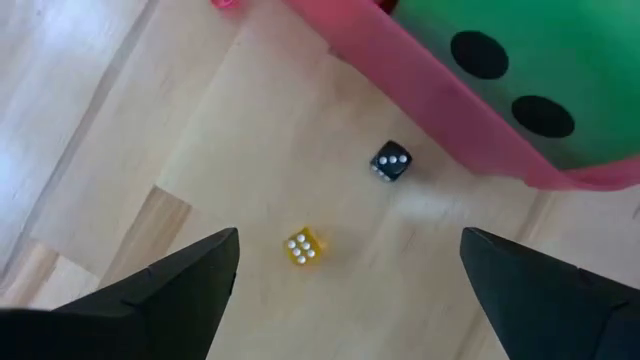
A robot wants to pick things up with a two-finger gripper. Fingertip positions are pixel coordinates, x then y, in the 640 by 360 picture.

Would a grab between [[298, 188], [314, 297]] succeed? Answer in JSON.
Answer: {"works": true}

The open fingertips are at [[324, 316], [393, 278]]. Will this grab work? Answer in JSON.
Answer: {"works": false, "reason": "misses"}

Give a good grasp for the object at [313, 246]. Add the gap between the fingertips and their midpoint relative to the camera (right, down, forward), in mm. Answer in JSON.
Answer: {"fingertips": [[271, 263], [338, 224]], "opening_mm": 36, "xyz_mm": [-8, 28, 148]}

